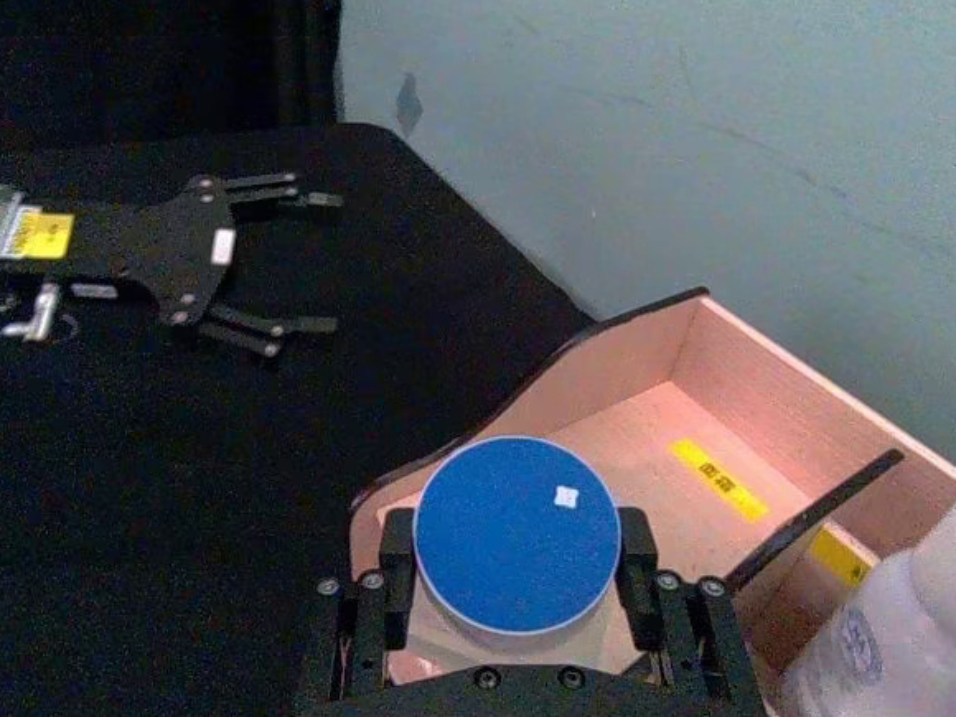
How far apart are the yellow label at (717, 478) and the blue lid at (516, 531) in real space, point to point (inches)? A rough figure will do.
7 in
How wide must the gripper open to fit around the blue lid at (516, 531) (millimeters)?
47 mm
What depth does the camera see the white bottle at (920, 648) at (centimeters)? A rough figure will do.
16 cm
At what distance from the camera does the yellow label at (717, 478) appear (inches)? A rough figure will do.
12 in
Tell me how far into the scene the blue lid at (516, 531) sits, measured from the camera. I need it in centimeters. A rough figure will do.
15 cm
